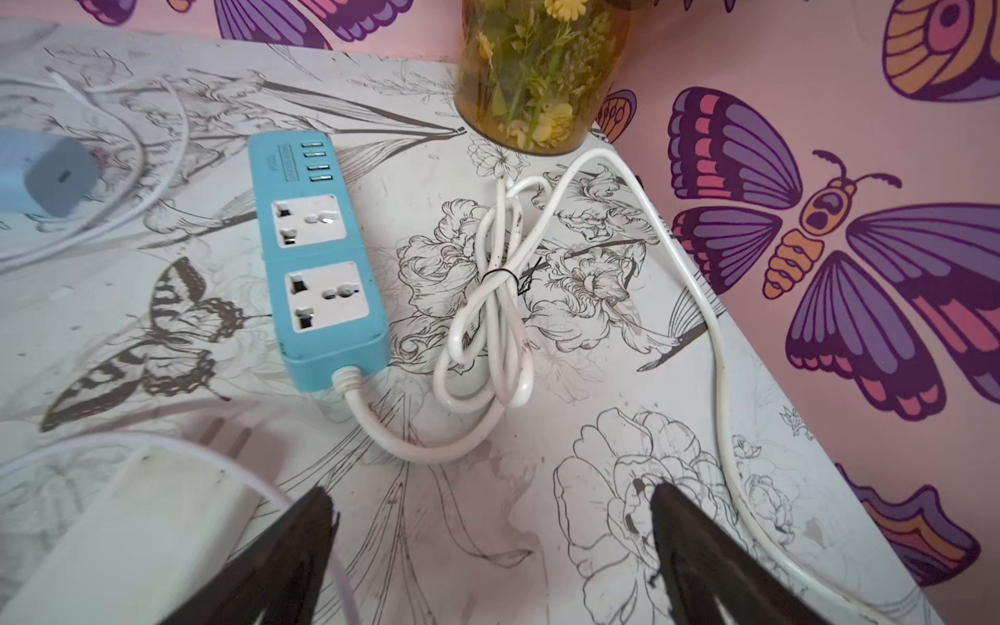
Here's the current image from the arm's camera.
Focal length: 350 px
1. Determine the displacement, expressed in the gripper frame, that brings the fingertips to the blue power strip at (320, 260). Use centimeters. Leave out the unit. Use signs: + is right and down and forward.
[-9, -3, 11]
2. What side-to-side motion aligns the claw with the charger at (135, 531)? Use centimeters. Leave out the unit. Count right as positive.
-12
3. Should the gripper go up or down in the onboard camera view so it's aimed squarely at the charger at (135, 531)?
down
